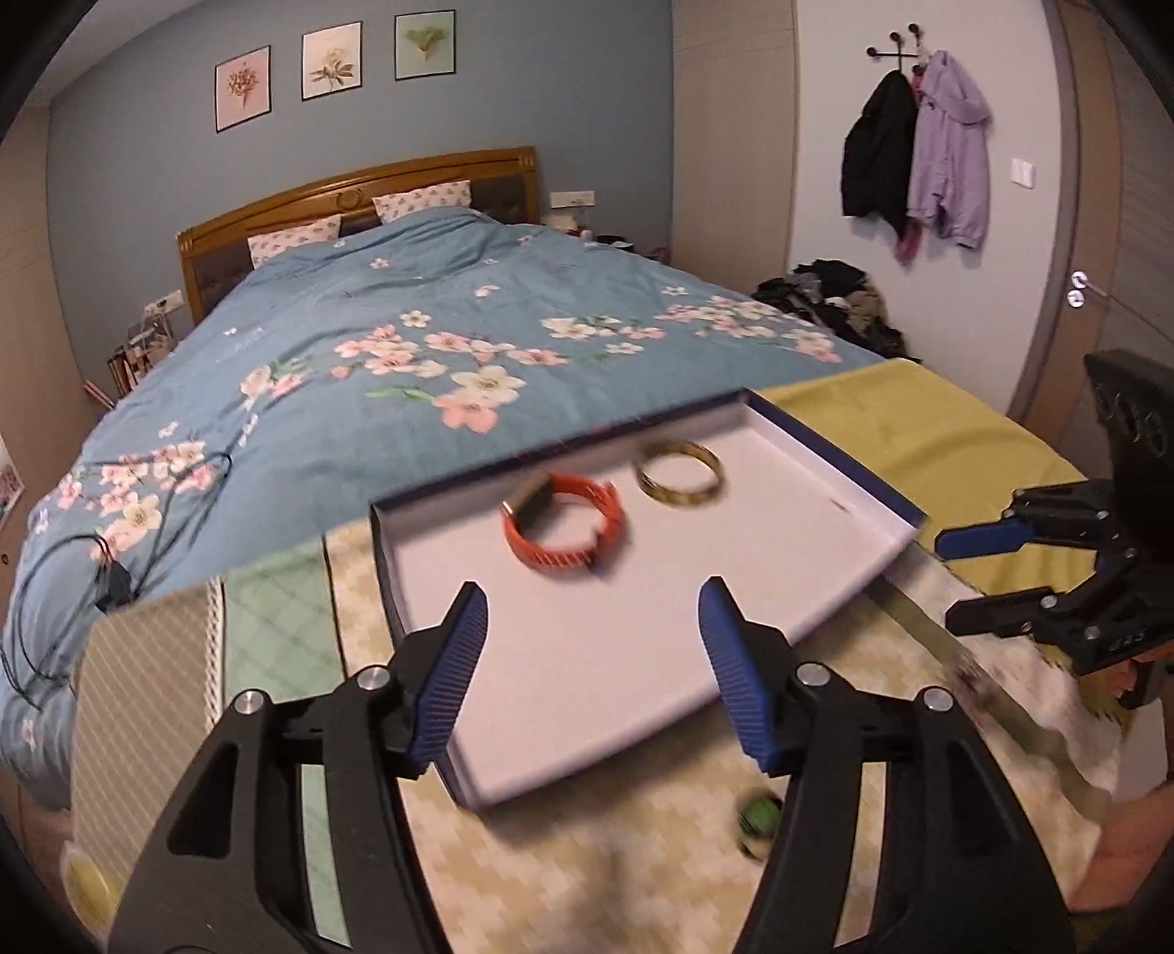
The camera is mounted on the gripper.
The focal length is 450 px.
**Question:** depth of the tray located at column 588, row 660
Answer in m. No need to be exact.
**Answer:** The tray located at column 588, row 660 sits about 0.20m away.

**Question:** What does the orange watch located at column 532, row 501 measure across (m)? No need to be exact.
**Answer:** I'd put it at 0.07m.

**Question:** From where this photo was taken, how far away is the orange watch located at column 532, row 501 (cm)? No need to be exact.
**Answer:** It's roughly 26cm from the lens.

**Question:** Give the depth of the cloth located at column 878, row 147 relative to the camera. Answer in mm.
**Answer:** Roughly 1025mm.

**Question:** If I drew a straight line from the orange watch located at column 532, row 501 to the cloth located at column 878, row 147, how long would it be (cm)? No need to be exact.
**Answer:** ~173cm

